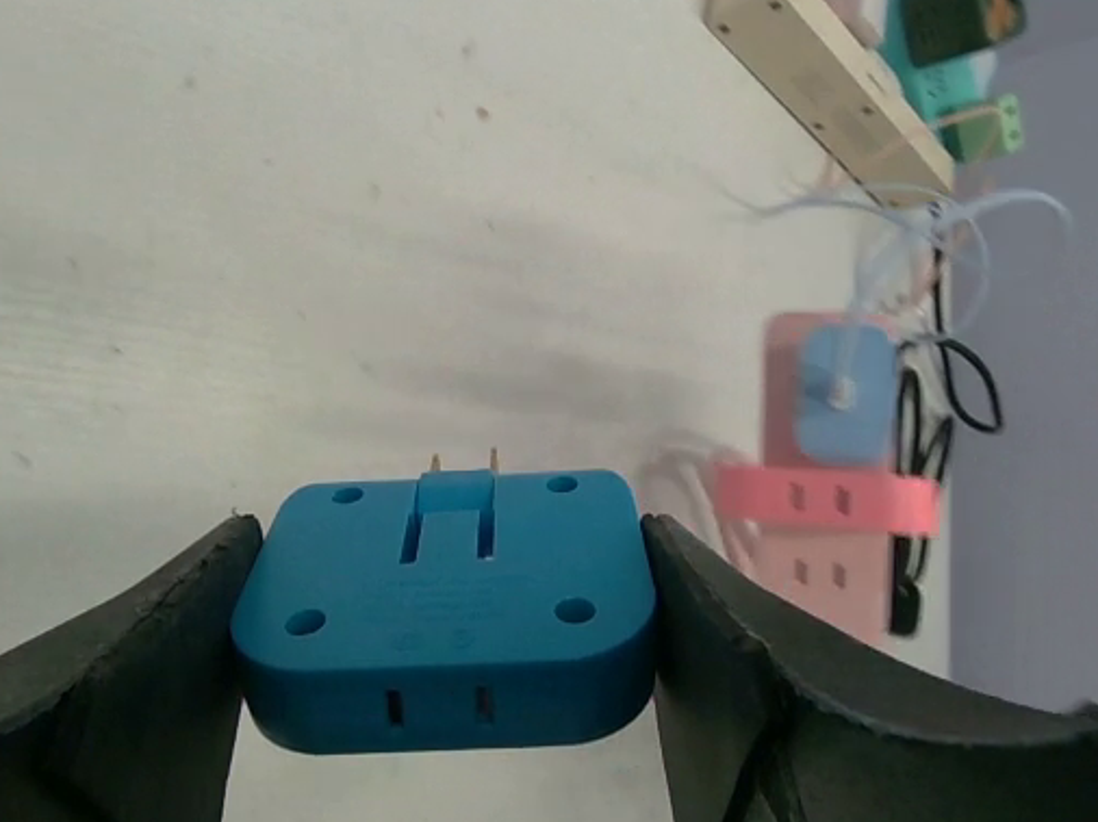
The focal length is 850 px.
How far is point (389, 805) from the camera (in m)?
0.311
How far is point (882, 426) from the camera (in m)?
0.264
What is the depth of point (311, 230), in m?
0.300
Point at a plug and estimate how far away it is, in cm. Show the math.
Pixel: (441, 623)
Edges: (232, 618), (655, 601)
Size in pixels = √((655 - 232)² + (618 - 601)²) = 423 px
Physical size ≈ 6.1 cm
Depth = focal length · physical size / size in pixels = 850 · 6.1 / 423 = 12.3 cm
